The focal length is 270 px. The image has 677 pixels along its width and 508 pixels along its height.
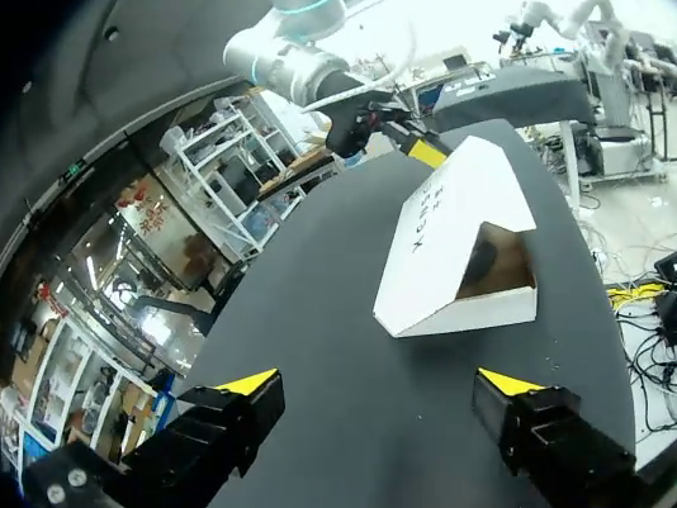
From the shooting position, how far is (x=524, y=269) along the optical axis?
22.0 centimetres

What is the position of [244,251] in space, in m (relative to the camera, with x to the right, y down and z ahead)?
(-1.235, -0.053, 3.341)

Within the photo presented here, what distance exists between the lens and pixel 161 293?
12.054ft

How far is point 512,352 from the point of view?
0.17 metres

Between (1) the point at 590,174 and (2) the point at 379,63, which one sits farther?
(2) the point at 379,63

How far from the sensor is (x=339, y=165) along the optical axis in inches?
59.37

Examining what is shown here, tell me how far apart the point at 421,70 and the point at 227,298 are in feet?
14.25

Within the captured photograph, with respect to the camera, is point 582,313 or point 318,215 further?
point 318,215

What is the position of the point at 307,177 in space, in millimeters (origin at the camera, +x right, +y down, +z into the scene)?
(-200, -473, 1612)

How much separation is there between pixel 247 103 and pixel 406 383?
4.15m

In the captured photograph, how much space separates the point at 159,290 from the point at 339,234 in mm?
4360

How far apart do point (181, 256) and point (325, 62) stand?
3485mm

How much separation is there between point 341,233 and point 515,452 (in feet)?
1.60

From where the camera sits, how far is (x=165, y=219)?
8.967 ft

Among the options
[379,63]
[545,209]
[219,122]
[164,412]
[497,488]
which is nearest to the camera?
[497,488]

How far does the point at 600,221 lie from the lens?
88.5cm

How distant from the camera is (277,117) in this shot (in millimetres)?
3486

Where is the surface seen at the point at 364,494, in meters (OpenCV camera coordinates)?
(0.013, 0.192, 0.149)

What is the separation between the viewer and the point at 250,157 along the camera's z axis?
11.243ft

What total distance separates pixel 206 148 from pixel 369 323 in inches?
126.34

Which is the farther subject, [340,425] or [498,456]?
[340,425]

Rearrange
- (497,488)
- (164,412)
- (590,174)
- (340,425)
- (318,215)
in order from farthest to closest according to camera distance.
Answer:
(164,412) → (590,174) → (318,215) → (340,425) → (497,488)

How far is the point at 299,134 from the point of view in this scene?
12.477 ft
